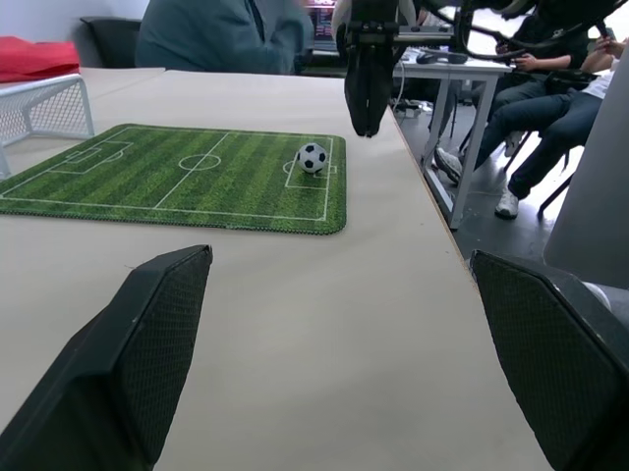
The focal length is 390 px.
1. Compare the depth of the surface at [327, 213] and the surface at [413, 268]. Which is farther? Reply in plain English.
The surface at [327, 213] lies farther out.
2. Quick sanity check: the surface at [173, 313] more than 4 cm out from the camera? Return a boolean.
true
3. Q: distance between the surface at [413, 268] and the surface at [173, 313]? Reply in plain English.
Around 14.7 cm, point to point.
4. I'm wondering how far the surface at [327, 213] is from the surface at [308, 229]. Reply in plain English.
approx 2.4 cm
